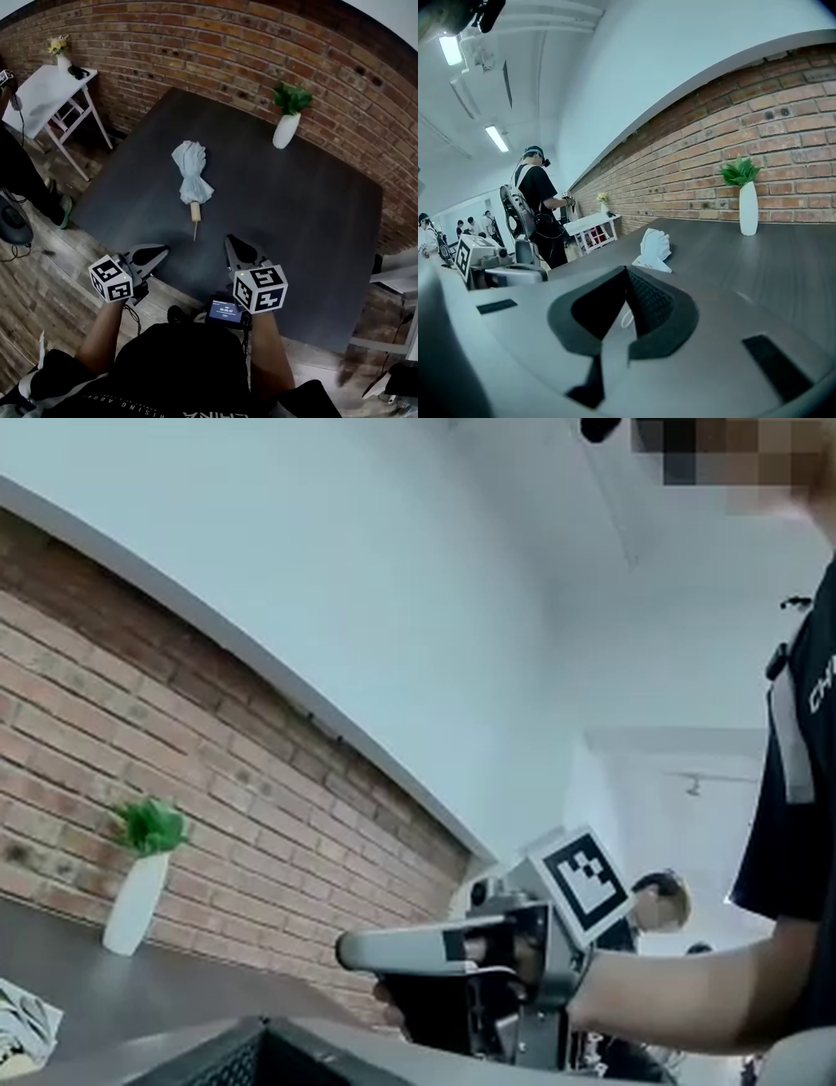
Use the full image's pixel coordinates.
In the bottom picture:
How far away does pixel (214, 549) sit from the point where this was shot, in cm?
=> 69.0 centimeters
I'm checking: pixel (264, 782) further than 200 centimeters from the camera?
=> No
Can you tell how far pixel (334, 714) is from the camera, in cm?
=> 95.6 centimeters
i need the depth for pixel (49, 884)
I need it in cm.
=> 44.7 centimeters
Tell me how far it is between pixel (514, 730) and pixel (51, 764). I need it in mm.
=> 1674 millimeters
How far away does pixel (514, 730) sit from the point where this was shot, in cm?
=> 176.4 centimeters
